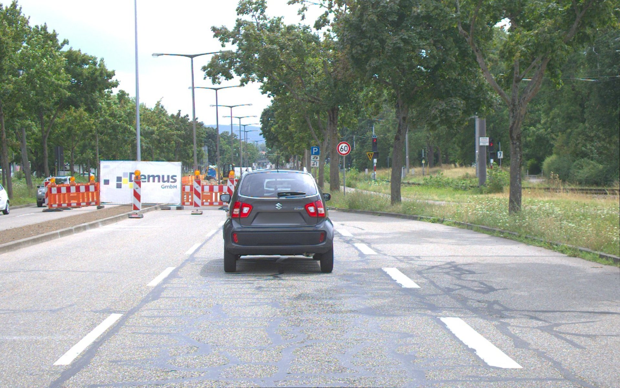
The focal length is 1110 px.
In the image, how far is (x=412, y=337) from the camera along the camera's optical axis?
410 inches

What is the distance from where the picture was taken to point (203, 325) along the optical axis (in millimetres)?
10921

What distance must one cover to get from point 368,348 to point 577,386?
7.23ft

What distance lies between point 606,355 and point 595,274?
772 centimetres

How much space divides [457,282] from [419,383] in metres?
7.71

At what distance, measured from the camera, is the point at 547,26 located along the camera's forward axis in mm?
27779

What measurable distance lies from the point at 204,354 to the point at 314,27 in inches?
1692

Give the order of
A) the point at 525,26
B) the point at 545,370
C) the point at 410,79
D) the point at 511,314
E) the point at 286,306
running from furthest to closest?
the point at 410,79, the point at 525,26, the point at 286,306, the point at 511,314, the point at 545,370

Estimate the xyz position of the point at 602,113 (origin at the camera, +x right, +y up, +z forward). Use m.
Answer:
(19.68, 5.09, 74.05)

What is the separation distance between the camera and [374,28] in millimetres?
38052

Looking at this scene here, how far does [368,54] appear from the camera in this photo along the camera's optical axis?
38356mm

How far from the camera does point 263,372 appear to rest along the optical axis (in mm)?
8478

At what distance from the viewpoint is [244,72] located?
51.0m

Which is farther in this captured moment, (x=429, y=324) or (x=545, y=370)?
(x=429, y=324)

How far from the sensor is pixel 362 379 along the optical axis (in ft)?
27.0

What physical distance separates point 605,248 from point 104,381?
1340 centimetres

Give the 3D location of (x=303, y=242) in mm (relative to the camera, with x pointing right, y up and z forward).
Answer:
(-67, -733, 15568)

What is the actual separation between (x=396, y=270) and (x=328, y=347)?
25.5 feet

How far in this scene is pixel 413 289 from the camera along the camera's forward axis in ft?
47.8

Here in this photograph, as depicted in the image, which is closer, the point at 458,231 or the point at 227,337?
the point at 227,337

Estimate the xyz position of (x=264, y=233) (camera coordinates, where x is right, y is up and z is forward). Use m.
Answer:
(-0.60, -0.61, 15.53)

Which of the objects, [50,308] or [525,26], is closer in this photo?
[50,308]

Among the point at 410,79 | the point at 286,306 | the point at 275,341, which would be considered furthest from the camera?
the point at 410,79
